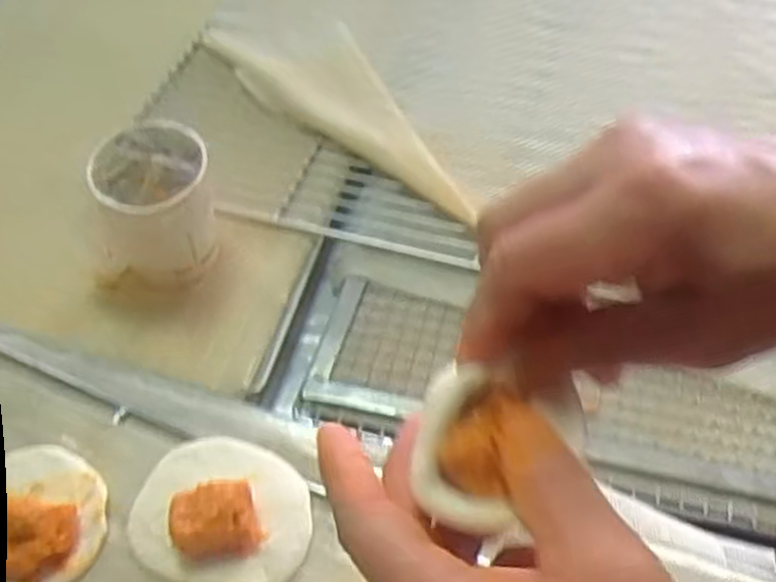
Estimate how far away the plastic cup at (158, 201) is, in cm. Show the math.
Edge pixels: (153, 119), (153, 283)
Actual span: about 10.6 cm
Apparent span = 283 - 119 = 164 px
Focal length: about 820 px
Distance = focal length * actual span / apparent span = 820 * 10.6 / 164 = 53.0 cm
